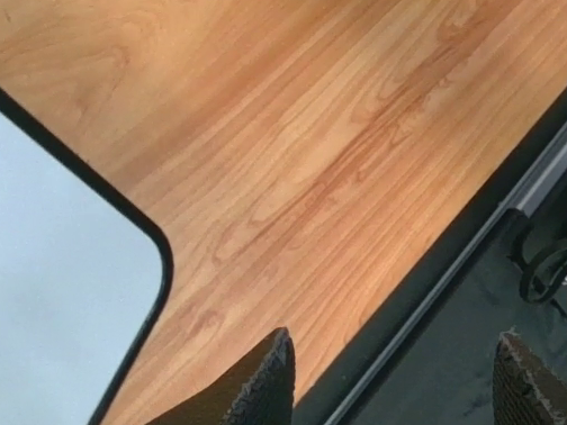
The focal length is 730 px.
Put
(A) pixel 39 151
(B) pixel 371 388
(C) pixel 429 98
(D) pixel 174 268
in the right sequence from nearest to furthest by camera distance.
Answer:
(A) pixel 39 151 → (D) pixel 174 268 → (B) pixel 371 388 → (C) pixel 429 98

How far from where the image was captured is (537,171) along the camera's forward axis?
0.417 metres

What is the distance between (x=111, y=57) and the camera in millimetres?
328

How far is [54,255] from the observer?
25.3 cm

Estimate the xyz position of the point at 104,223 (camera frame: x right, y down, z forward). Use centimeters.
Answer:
(-6.1, 0.4, 26.7)

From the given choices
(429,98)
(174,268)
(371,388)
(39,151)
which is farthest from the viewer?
(429,98)

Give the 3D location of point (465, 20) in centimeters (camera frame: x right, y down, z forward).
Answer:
(10.3, -10.8, 40.8)

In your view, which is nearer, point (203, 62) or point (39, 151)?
point (39, 151)

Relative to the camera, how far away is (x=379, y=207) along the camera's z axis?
1.217 feet

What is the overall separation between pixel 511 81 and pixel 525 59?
0.020 meters

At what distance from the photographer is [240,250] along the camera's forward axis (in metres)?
0.339

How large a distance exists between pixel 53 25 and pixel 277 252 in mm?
133

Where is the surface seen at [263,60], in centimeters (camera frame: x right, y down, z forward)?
(-0.8, -7.2, 35.6)

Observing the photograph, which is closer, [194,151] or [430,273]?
[194,151]

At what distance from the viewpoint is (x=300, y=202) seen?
1.161ft

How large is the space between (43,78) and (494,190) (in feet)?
0.774

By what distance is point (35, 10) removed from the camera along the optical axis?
12.53 inches

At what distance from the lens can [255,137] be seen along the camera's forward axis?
349mm

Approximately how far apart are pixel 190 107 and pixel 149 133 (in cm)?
2.3

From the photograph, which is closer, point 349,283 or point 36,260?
point 36,260

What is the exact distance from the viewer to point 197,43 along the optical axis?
344 millimetres

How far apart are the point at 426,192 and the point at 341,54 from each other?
0.084m

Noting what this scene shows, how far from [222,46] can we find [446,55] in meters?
0.128
